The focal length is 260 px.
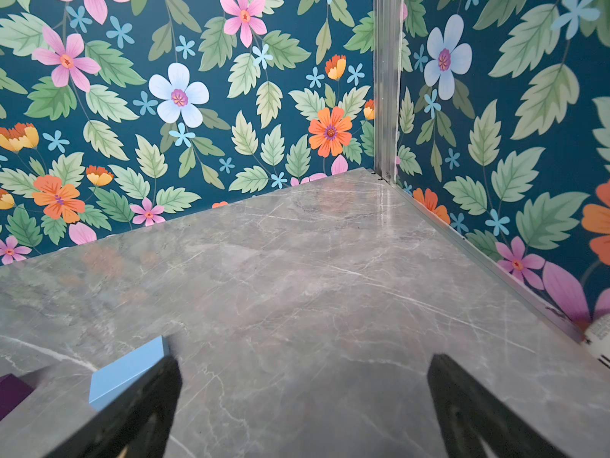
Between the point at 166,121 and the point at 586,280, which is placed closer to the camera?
the point at 586,280

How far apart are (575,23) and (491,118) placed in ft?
0.310

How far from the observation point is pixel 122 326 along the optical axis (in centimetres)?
27.9

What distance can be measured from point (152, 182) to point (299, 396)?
40.9cm

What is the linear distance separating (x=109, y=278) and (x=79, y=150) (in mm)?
204

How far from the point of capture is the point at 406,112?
441 millimetres

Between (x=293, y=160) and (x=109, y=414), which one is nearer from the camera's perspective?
(x=109, y=414)

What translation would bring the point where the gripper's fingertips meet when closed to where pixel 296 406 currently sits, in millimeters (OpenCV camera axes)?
(-7, 77, 102)

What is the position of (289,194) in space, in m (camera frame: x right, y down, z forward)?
(-0.031, -0.062, 0.486)

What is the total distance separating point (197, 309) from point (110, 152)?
0.308 meters

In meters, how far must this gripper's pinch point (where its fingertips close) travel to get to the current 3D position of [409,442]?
0.132

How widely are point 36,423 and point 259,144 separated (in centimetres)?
41.7

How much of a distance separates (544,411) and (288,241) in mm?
277

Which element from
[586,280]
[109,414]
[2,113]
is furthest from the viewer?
[2,113]

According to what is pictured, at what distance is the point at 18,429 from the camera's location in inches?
8.02

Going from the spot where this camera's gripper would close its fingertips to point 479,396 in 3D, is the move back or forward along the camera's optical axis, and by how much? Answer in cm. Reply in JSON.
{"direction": "back", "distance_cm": 2.0}

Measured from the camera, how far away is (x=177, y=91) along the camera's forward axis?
39.2cm

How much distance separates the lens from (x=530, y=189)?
0.922 ft

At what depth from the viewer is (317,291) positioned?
0.285m

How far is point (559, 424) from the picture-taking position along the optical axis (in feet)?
0.572

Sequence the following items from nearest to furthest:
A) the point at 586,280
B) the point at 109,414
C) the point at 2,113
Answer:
the point at 109,414 → the point at 586,280 → the point at 2,113

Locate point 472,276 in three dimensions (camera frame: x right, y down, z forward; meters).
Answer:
(0.174, 0.046, 0.279)

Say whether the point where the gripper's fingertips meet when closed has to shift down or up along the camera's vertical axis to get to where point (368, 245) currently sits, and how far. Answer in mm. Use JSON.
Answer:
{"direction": "up", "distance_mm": 30}

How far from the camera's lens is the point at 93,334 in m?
0.274

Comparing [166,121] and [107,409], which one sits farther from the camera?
[166,121]

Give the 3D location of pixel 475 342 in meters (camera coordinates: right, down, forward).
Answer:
(0.140, 0.087, 0.223)

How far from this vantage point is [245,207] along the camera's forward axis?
0.470m
